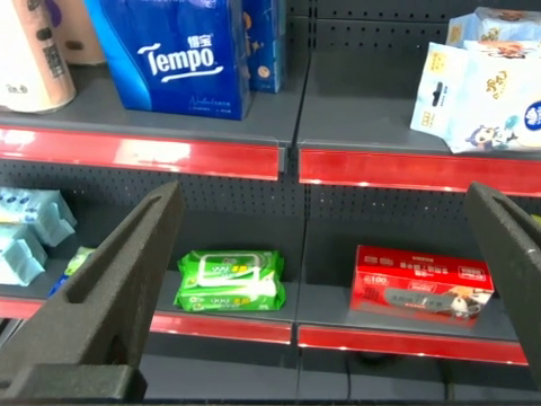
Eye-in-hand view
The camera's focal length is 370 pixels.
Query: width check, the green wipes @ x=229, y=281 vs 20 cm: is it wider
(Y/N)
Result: N
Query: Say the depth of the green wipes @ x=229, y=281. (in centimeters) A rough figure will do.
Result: I'd say 66 cm.
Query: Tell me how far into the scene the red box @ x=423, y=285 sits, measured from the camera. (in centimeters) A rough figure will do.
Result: Looks like 64 cm.
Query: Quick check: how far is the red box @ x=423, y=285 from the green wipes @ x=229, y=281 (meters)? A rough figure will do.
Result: Estimated: 0.34 m.
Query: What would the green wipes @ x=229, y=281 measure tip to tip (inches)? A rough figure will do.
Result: 7 in or so.
